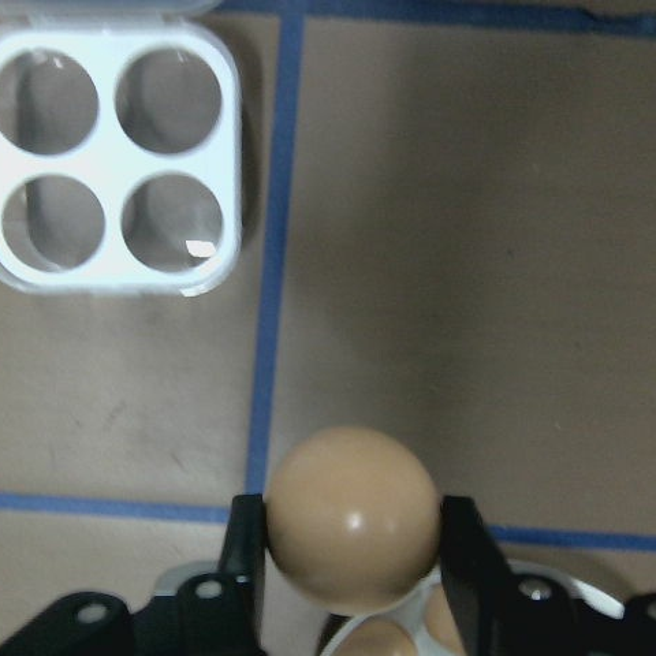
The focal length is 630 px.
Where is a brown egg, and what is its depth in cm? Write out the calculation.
Location: (351, 499)
Edge pixels: (353, 428), (353, 614)
Size in the image = 614 - 428 = 186 px
Real size ≈ 4.1 cm
Depth = focal length × real size / size in the image = 630 × 4.1 / 186 = 13.9 cm
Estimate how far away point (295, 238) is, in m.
0.274
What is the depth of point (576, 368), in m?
0.286
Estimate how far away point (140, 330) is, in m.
0.286
